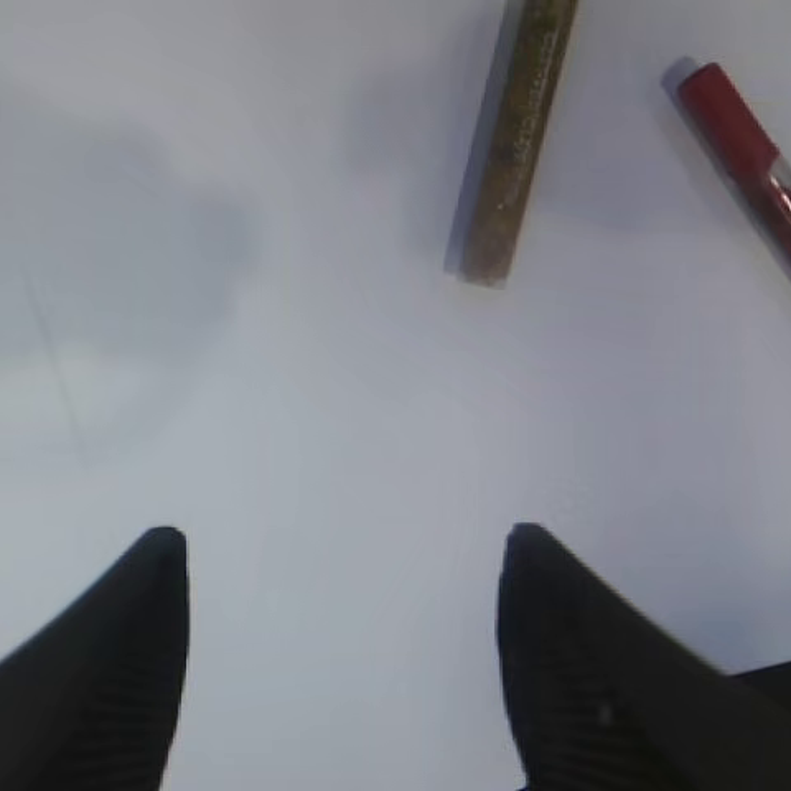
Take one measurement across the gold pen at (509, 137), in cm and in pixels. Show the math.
Real size ~ 1.3 cm
Edges: (492, 133), (540, 145)
Apparent size = sqrt((540 - 492)**2 + (145 - 133)**2) = 49 px
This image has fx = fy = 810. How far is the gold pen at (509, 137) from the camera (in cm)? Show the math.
Distance = focal length * real size / apparent size = 810 * 1.3 / 49 = 21.5 cm
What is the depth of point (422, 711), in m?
0.260
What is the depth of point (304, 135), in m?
0.225
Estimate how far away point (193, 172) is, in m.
0.224
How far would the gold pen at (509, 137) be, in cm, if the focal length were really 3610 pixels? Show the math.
Distance = focal length * real size / apparent size = 3610 * 1.3 / 49 = 95.8 cm
